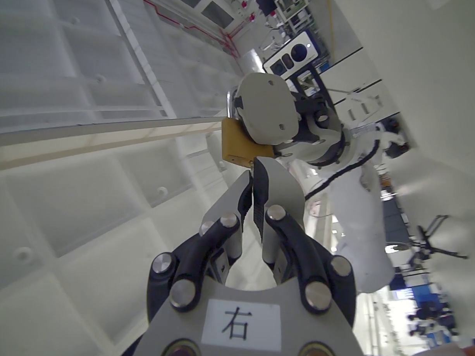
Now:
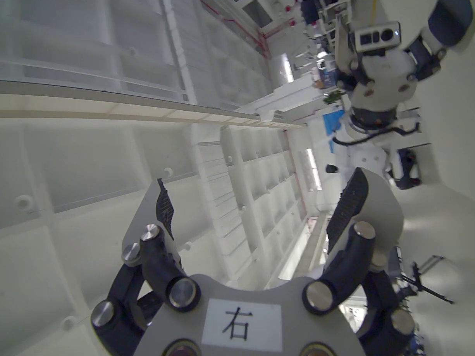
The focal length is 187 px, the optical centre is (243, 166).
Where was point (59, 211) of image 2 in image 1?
[61, 254]
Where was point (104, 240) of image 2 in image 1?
[112, 274]
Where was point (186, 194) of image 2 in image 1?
[185, 208]
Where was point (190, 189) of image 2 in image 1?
[188, 202]
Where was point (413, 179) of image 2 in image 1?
[401, 146]
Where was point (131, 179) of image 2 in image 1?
[127, 206]
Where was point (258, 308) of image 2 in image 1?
on the gripper
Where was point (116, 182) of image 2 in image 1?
[111, 212]
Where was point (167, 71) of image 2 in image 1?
[139, 90]
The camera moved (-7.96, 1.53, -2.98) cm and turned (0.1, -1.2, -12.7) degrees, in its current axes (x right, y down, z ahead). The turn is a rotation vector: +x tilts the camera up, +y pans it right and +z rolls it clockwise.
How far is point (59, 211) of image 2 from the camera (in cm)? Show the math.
Same point in image 1: (61, 254)
Lens distortion: too large to triangulate
Estimated depth ≈ 198.0 cm
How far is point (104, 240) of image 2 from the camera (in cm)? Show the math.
Same point in image 1: (112, 274)
Lens distortion: too large to triangulate
Estimated depth ≈ 231.0 cm
